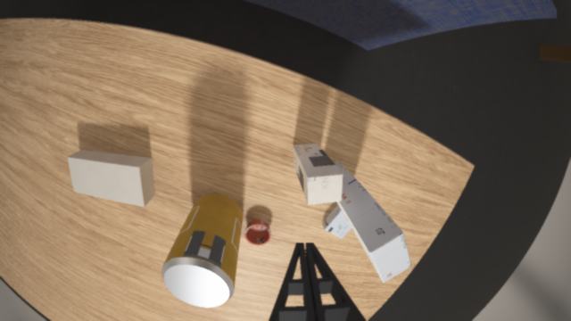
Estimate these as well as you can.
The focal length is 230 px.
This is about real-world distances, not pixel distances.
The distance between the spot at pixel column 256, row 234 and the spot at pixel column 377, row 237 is 0.18 m.
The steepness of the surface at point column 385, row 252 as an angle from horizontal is 0°.
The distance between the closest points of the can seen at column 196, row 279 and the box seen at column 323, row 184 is 0.08 m.
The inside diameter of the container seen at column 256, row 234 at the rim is 0.03 m.
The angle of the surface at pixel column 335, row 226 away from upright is 89°.
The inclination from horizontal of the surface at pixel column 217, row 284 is 0°.
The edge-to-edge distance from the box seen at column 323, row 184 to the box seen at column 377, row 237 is 0.01 m.
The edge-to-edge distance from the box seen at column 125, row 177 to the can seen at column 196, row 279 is 0.06 m.
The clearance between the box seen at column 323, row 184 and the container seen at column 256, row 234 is 0.08 m.
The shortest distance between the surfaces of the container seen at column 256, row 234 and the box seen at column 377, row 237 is 0.09 m.
